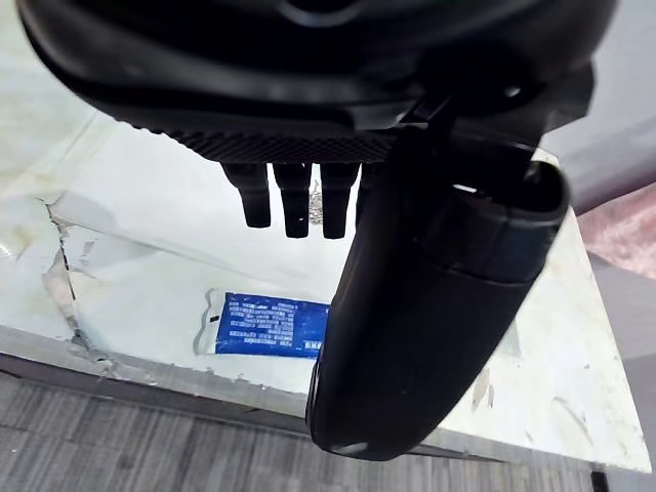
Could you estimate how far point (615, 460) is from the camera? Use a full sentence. The distance between the lens and point (615, 460) is 33 cm.
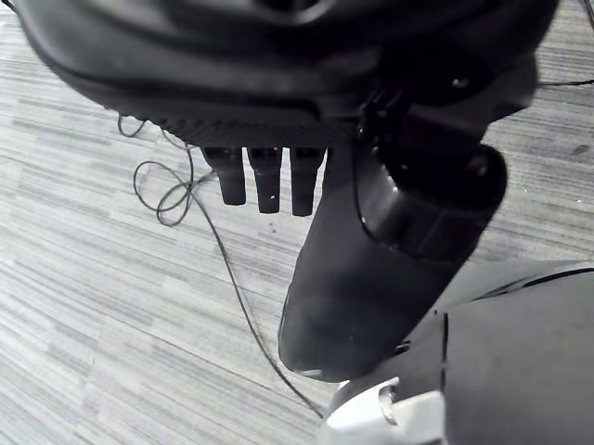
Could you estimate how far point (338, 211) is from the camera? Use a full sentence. The distance between the lens and point (338, 211) is 7 cm.
